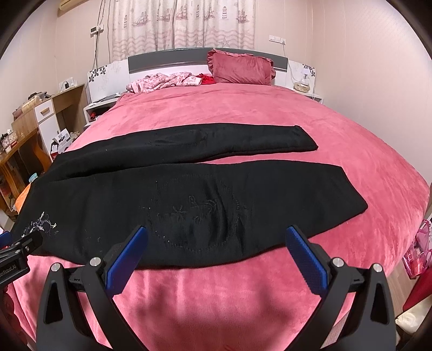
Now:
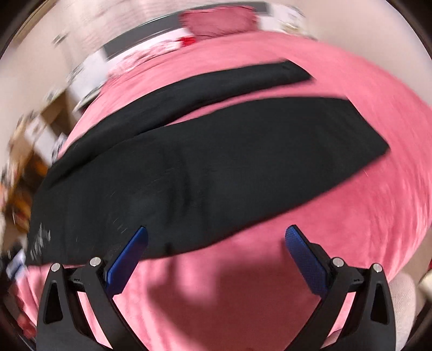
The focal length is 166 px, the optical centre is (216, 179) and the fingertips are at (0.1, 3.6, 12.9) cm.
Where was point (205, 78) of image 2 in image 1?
[230, 129]
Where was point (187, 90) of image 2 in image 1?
[216, 136]
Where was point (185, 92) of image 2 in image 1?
[215, 138]
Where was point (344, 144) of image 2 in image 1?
[334, 201]
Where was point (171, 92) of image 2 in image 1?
[201, 133]
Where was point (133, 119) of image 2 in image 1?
[166, 147]
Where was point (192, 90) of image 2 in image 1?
[221, 137]
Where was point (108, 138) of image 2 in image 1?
[139, 156]
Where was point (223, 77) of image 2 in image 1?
[246, 132]
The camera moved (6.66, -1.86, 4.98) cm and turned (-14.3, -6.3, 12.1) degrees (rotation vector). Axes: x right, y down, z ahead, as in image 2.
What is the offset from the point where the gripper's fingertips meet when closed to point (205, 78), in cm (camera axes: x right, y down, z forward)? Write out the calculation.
Same point in image 1: (230, 129)
Lens distortion: too large to triangulate
Depth: about 26.6 cm
Right of the camera: about -2.0 cm
Down from the camera: about -18.7 cm
Offset = (right, down, depth) - fingertips = (-2.0, -18.7, 26.6) - (0.1, 3.6, 12.9) = (-2.1, -22.3, 13.7) cm
Between the fingers? no
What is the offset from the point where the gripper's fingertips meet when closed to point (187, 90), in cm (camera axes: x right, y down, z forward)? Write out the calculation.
Same point in image 1: (216, 136)
Lens distortion: too large to triangulate
Depth: about 24.9 cm
Right of the camera: about -4.9 cm
Down from the camera: about -15.2 cm
Offset = (right, down, depth) - fingertips = (-4.9, -15.2, 24.9) - (0.1, 3.6, 12.9) = (-5.0, -18.8, 12.0) cm
Between the fingers? no
